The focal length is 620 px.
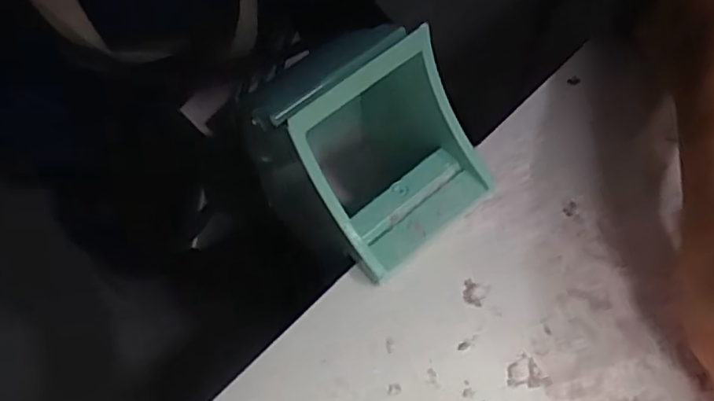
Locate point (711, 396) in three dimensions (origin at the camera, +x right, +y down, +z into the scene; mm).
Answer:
(151, 84, 263)

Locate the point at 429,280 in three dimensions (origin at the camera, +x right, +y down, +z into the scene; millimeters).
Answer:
(34, 37, 287)

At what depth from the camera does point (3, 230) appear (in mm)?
391

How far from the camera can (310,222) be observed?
1.121 feet

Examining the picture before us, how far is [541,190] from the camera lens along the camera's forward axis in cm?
30.7

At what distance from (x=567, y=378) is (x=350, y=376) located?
0.309 feet

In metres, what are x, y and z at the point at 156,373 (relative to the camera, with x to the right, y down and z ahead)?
(-0.132, 0.114, 0.405)

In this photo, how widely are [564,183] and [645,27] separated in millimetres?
91

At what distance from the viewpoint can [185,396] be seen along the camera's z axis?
40.0cm

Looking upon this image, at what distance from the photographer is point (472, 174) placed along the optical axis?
11.80 inches

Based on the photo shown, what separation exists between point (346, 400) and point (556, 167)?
15.6cm

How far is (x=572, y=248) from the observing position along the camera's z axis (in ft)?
0.961

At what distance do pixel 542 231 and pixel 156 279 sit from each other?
0.263 m

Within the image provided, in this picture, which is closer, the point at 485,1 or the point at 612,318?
the point at 612,318

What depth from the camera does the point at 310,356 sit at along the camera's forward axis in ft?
0.903

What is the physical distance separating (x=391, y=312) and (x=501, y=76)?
0.575 feet

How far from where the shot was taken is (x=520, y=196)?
0.999 ft

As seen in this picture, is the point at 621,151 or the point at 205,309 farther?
the point at 205,309

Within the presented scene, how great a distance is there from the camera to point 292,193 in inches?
13.20

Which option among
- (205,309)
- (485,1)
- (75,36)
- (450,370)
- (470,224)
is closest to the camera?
(75,36)

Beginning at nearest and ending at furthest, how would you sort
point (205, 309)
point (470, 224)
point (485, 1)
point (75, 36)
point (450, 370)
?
point (75, 36), point (450, 370), point (470, 224), point (485, 1), point (205, 309)

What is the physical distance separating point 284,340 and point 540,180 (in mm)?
149

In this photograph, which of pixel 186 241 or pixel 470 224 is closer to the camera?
pixel 470 224
